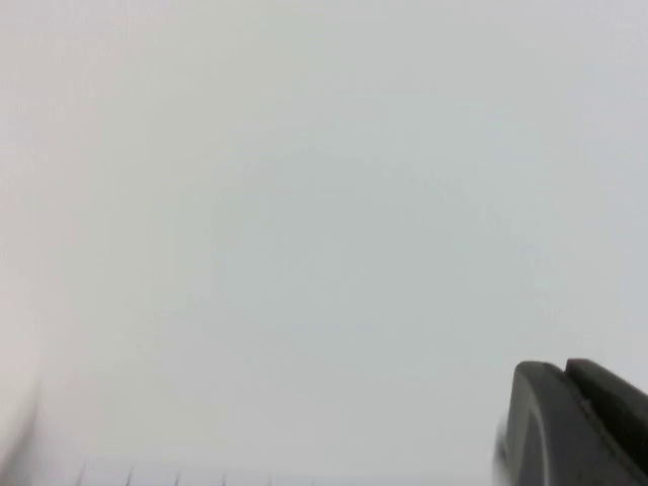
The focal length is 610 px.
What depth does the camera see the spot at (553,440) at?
Approximately 8.3 centimetres.
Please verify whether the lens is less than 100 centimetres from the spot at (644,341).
yep
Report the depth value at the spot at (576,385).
Somewhere near 9.9 centimetres.
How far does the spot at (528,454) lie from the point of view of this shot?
Close to 10.1 centimetres.
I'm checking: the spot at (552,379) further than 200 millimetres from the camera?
nope
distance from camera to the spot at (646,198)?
That's 53.1 centimetres.
